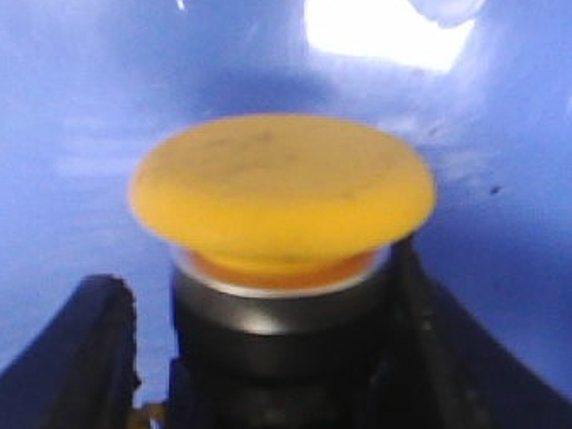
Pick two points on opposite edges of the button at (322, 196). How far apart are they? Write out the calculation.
True size ≈ 4.0 cm
Edges: (130, 196), (436, 196)
Apparent size = 436 − 130 = 306 px
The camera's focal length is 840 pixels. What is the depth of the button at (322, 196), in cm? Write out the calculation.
Distance = focal length × true size ÷ apparent size = 840 × 4.0 ÷ 306 = 11.0 cm
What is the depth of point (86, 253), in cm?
15.7
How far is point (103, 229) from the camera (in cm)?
15.6
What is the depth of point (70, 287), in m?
0.158
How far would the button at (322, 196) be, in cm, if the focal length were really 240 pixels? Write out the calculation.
Distance = focal length × true size ÷ apparent size = 240 × 4.0 ÷ 306 = 3.1 cm
